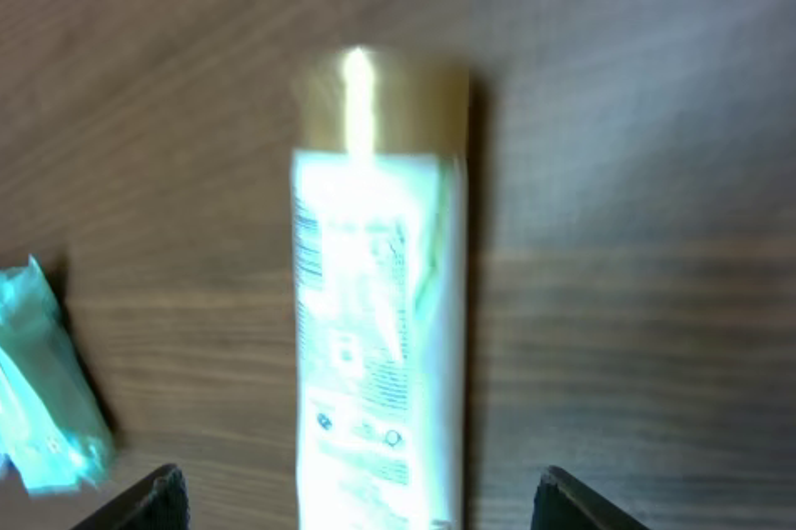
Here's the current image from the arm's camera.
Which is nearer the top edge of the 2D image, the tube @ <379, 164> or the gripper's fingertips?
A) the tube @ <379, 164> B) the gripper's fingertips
A)

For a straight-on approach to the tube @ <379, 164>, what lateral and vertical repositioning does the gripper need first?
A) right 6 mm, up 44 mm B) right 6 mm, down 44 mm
A)

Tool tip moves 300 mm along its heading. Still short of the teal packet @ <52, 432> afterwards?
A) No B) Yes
A)

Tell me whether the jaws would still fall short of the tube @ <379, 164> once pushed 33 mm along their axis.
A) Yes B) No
A)

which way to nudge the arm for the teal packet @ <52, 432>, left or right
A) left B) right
A)

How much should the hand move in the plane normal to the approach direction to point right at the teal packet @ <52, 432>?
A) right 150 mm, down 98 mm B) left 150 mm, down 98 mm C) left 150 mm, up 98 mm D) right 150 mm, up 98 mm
B)

